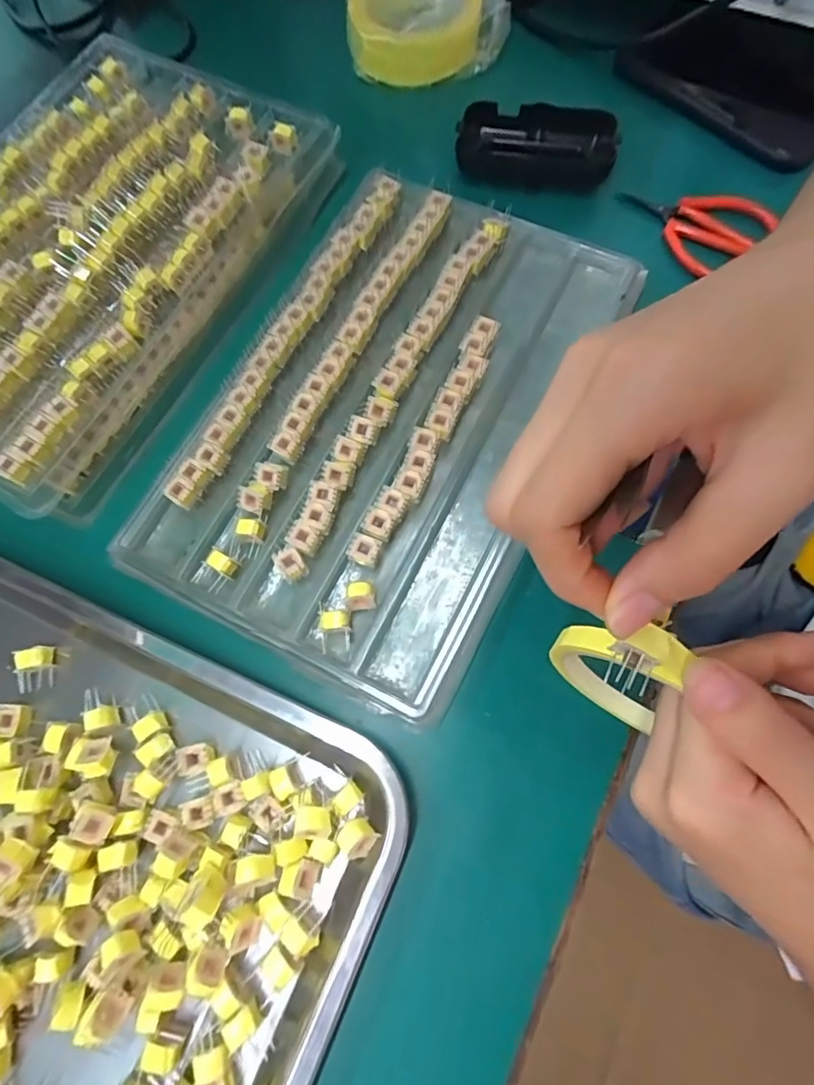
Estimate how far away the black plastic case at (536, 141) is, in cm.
37.3
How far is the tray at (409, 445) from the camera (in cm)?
31.5
